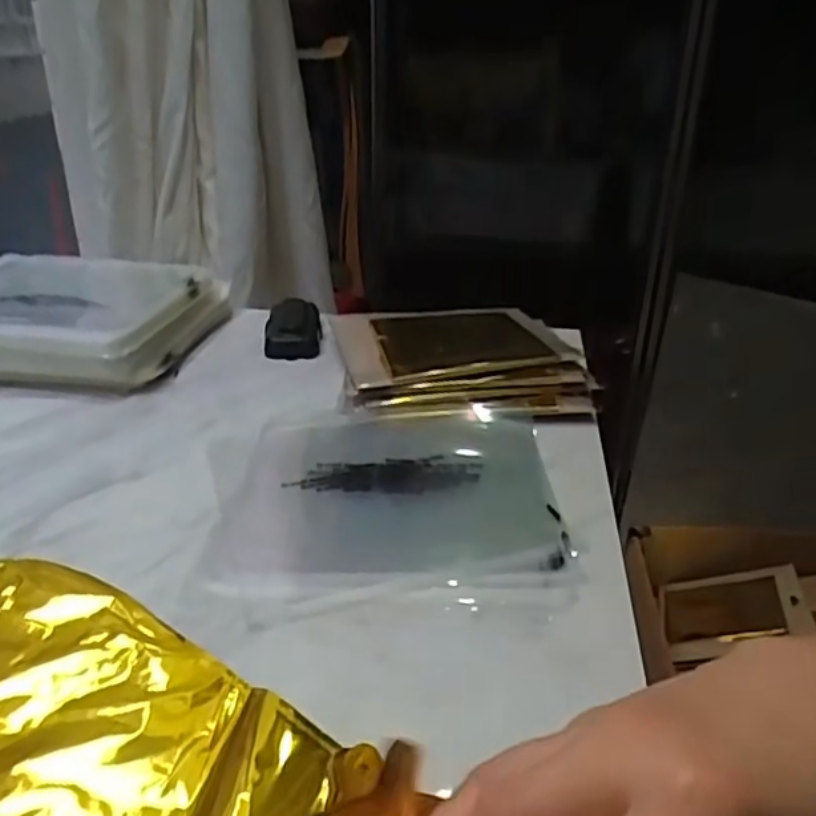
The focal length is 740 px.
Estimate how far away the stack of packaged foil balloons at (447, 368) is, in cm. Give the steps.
Edges: (341, 362), (585, 358)
Real size ≈ 21.4 cm
Apparent size = √((585 - 341)² + (362 - 358)²) = 244 px
Depth = focal length · real size / apparent size = 740 · 21.4 / 244 = 64.9 cm
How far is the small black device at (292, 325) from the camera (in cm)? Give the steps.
Edges: (292, 297), (292, 360)
Real size ≈ 6.1 cm
Apparent size = 360 - 297 = 63 px
Depth = focal length · real size / apparent size = 740 · 6.1 / 63 = 71.7 cm
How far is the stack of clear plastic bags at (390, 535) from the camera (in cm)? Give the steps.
Edges: (199, 571), (568, 528)
Real size ≈ 24.0 cm
Apparent size = √((568 - 199)² + (571 - 528)²) = 371 px
Depth = focal length · real size / apparent size = 740 · 24.0 / 371 = 47.9 cm
